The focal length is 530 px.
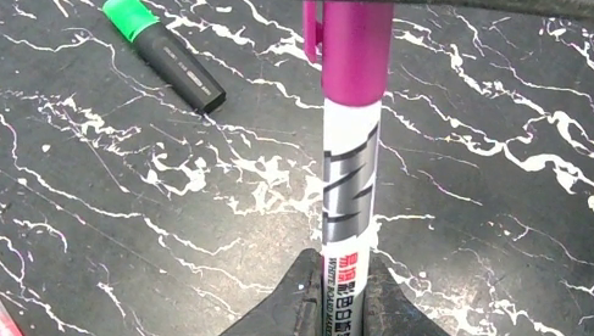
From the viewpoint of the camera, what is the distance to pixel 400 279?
1.168 ft

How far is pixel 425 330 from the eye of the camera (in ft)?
0.28

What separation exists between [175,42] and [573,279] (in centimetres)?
33.8

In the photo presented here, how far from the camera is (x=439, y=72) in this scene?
418 mm

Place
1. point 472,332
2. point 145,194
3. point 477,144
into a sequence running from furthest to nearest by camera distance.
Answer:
point 477,144 → point 145,194 → point 472,332

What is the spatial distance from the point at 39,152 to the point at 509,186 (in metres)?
0.33

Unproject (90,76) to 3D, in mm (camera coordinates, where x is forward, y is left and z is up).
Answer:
(399, 146, 65)

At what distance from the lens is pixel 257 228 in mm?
364

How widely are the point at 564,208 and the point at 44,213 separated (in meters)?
0.37

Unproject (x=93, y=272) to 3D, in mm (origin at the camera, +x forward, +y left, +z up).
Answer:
(348, 129, -67)

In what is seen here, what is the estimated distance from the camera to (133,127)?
386 millimetres

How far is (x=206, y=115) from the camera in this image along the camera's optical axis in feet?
1.29

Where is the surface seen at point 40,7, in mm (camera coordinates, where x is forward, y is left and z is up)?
(417, 188, 118)

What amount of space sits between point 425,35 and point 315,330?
36.9cm

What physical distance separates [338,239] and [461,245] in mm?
283

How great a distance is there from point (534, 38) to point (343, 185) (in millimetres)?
401

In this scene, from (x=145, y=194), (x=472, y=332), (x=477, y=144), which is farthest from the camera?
(x=477, y=144)

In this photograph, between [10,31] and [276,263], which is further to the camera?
[10,31]

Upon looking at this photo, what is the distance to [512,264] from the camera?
364 mm

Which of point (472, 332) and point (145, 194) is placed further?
point (145, 194)

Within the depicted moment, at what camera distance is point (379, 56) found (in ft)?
0.29

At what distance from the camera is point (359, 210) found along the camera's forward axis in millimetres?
106

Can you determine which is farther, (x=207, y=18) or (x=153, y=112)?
(x=207, y=18)
